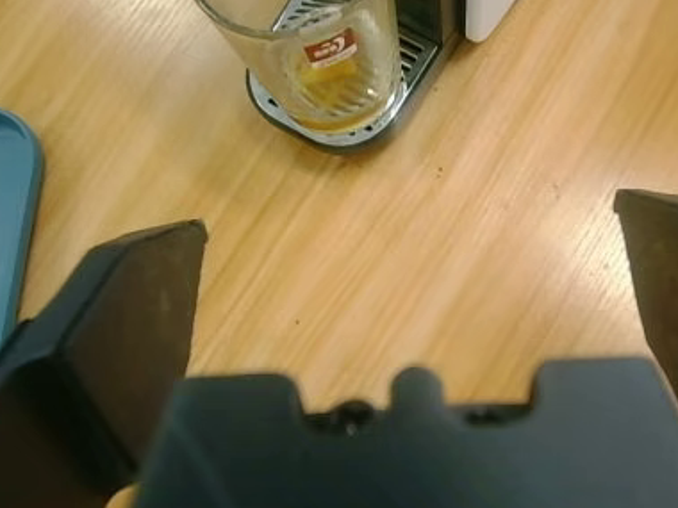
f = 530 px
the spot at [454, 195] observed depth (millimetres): 267
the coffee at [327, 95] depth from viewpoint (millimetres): 221
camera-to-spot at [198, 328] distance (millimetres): 280
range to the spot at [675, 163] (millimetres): 246
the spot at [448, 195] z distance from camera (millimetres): 268
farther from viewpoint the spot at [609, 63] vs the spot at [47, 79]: spot at [47, 79]
